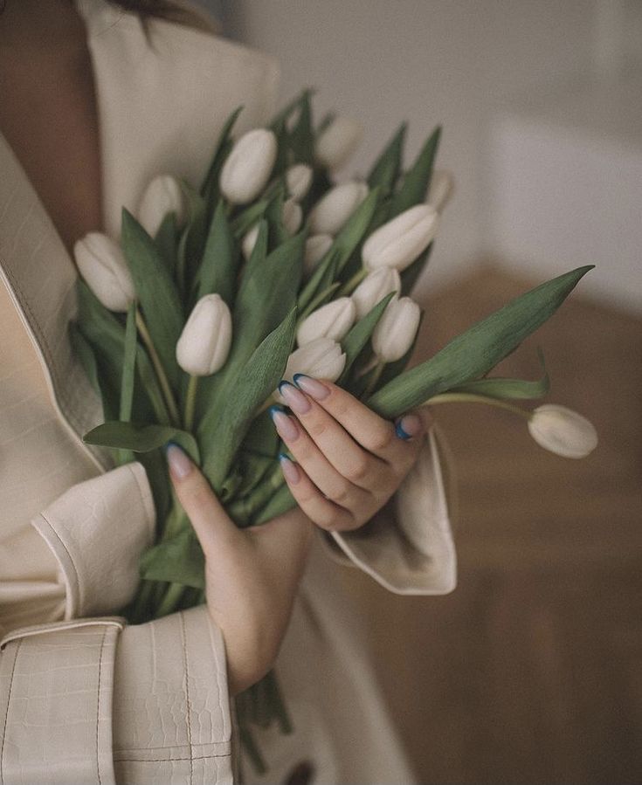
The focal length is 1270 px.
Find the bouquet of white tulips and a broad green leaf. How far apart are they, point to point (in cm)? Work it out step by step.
Bouquet of white tulips: pixel (278, 319), depth ≈ 79.5 cm
Broad green leaf: pixel (477, 347), depth ≈ 76.2 cm
Difference in the image plane ≈ 12.2 cm
Depth difference = 79.5 − 76.2 = 3.3 cm
Distance = √(difference in the image plane² + depth difference²) = √(12.2² + 3.3²) = 12.6 cm
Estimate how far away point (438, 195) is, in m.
0.905
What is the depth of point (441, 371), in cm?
76.7
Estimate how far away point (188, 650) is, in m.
0.780
